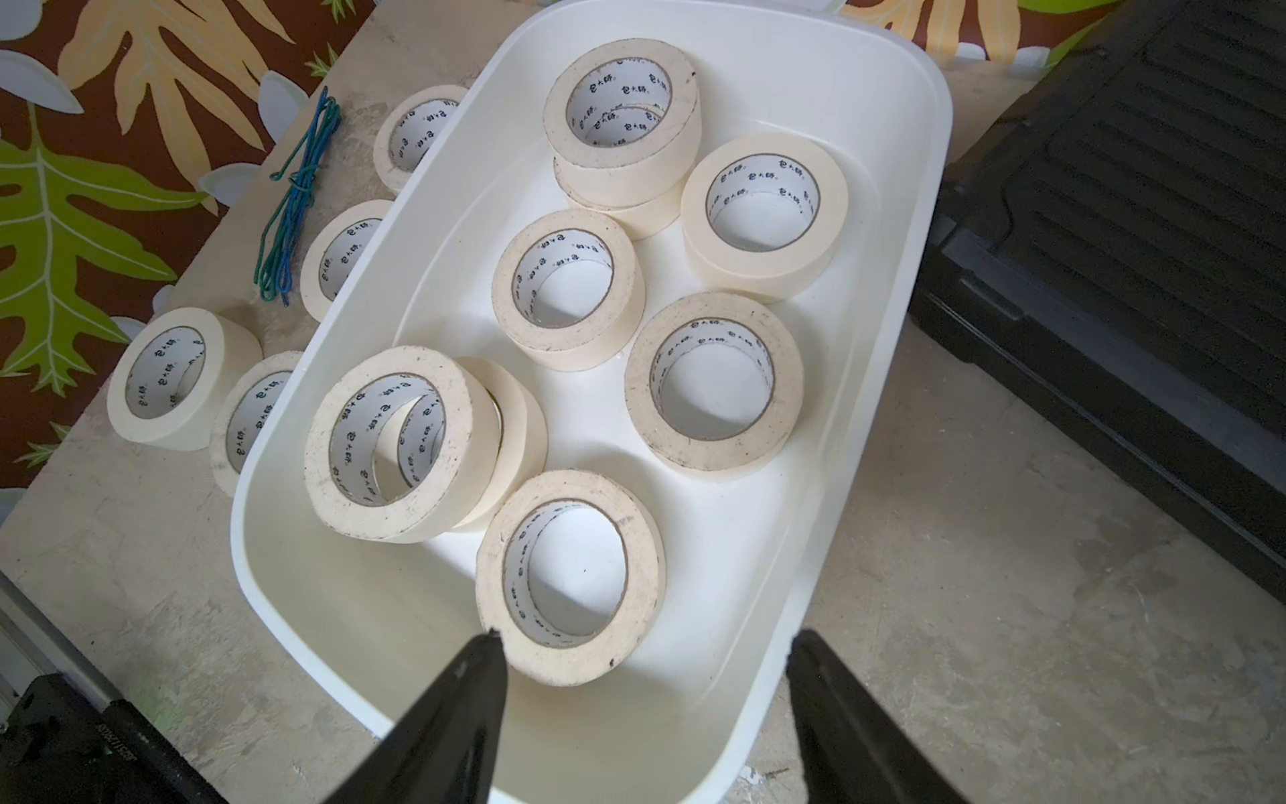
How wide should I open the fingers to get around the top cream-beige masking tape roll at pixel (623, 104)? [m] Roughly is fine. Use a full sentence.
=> The real-world width of the top cream-beige masking tape roll at pixel (623, 104) is close to 0.11 metres.
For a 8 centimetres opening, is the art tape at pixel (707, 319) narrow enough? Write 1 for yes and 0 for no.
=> 0
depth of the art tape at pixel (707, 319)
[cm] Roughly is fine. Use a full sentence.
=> Measured from the camera, the art tape at pixel (707, 319) is 31 centimetres away.
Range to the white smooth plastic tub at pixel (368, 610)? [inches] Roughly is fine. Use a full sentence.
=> The camera is separated from the white smooth plastic tub at pixel (368, 610) by 11 inches.
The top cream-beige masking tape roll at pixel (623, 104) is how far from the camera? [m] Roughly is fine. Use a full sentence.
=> From where the picture was taken, the top cream-beige masking tape roll at pixel (623, 104) is about 0.38 metres away.
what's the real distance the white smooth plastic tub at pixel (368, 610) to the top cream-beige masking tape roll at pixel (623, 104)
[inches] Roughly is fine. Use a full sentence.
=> The vector from the white smooth plastic tub at pixel (368, 610) to the top cream-beige masking tape roll at pixel (623, 104) has a length of 16 inches.
